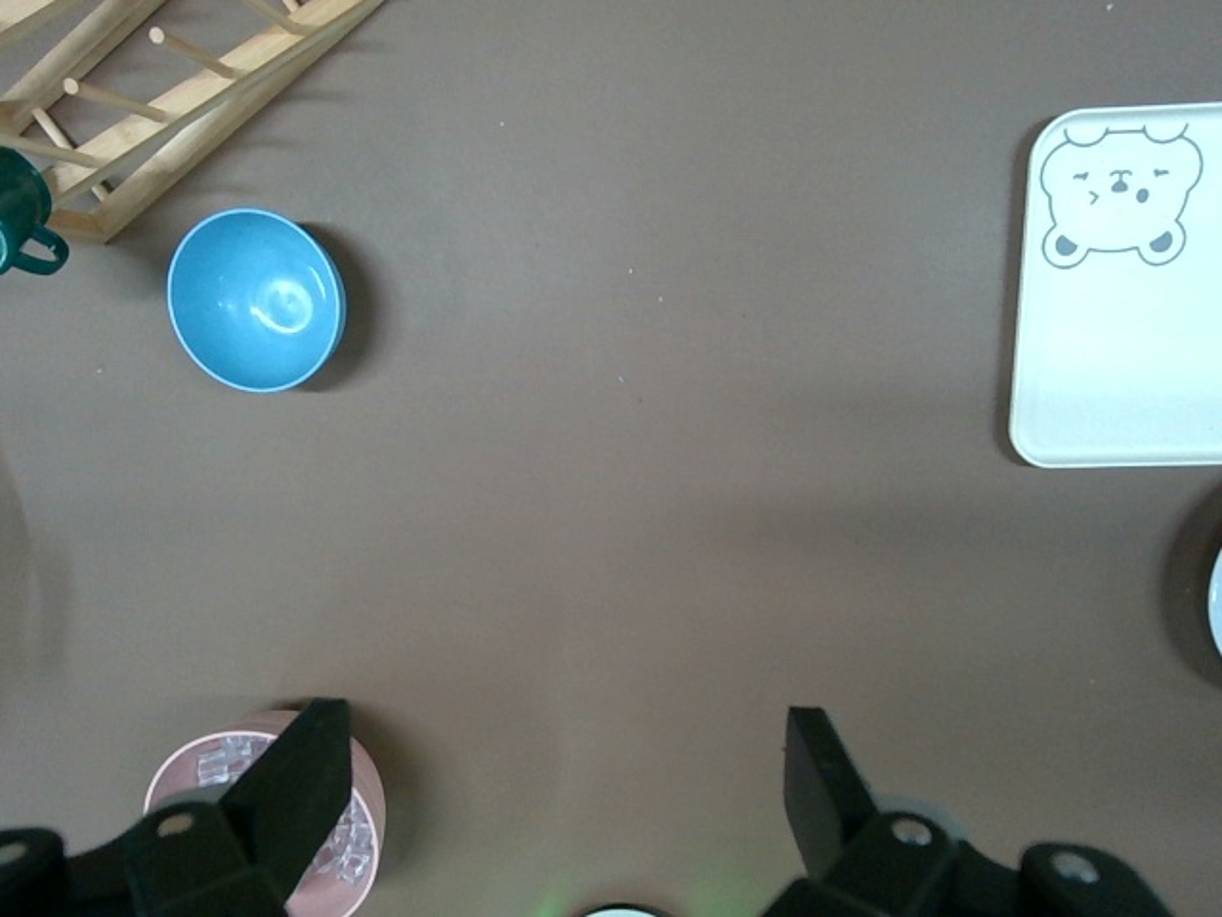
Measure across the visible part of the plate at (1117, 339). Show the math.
True size ≈ 26.8 cm
Edges: (1116, 109), (1116, 465)
Size in pixels = 465 - 109 = 356 px
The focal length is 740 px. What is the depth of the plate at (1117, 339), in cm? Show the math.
Distance = focal length * true size / size in pixels = 740 * 26.8 / 356 = 55.7 cm
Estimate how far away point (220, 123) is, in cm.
56.4
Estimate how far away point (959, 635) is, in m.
0.63
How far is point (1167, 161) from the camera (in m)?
0.54
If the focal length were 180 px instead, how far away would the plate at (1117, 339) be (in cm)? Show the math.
Distance = focal length * true size / size in pixels = 180 * 26.8 / 356 = 13.6 cm
